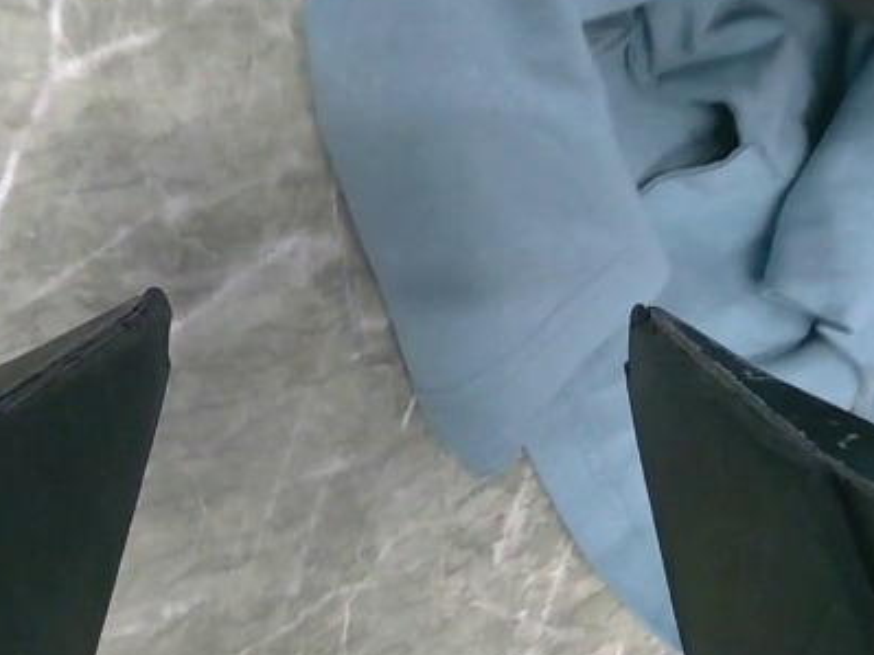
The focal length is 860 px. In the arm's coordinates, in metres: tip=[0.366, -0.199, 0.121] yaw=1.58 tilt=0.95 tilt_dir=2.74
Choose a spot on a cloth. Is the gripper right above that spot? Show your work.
Cloth: at (588, 115)
Spot straight below the gripper: (230, 268)
Error right in the image ≈ 0.082 m
Error up in the image ≈ 0.042 m
Image right, in the arm's axes = (cos(yaw), sin(yaw)) = (cos(1.58), sin(1.58)) = (-0.009, 1.000)
Image up, in the arm's axes = (-sin(yaw), cos(yaw)) = (-1.000, -0.009)
Move = error right × image right + error up × image up = 0.082 × (-0.009, 1.000) + 0.042 × (-1.000, -0.009) = (-0.043, 0.082) m
New position = tip + move = (0.366, -0.199) + (-0.043, 0.082) = (0.323, -0.117) m
Distance to move = √((-0.043)² + 0.082²) = 0.093 m
Lined up (within 0.02 m)? 0.093 ≥ 0.02, so no
